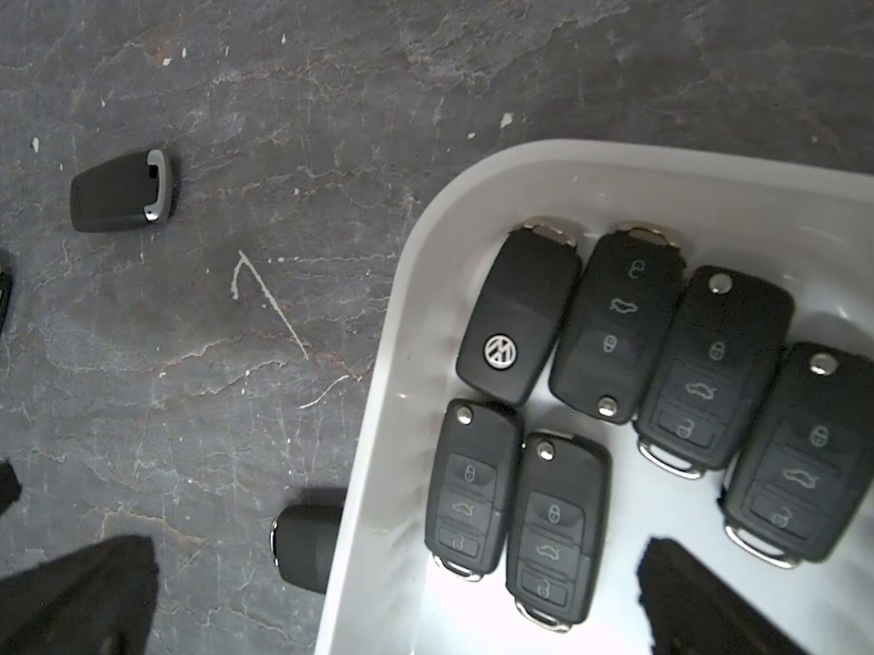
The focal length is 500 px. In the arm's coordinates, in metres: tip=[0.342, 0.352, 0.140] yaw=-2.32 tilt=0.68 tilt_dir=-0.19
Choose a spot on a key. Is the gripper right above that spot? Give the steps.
Key: at (306, 545)
Going straight down, the gripper lands at: (516, 442)
Offset right in the picture ≈ -0.098 m
Offset up in the picture ≈ -0.053 m
Picture right, in the arm's axes = (cos(yaw), sin(yaw)) = (cos(-2.32), sin(-2.32)) = (-0.681, -0.732)
Picture up, in the arm's axes = (-sin(yaw), cos(yaw)) = (0.732, -0.681)
Move = offset right · picture right + offset up · picture up = -0.098 · (-0.681, -0.732) + (-0.053) · (0.732, -0.681) = (0.028, 0.108) m
New position = tip + move = (0.342, 0.352) + (0.028, 0.108) = (0.370, 0.460) m
Distance to move = √(0.028² + 0.108²) = 0.112 m
Lined up (within 0.02 m)? 0.112 ≥ 0.02, so no
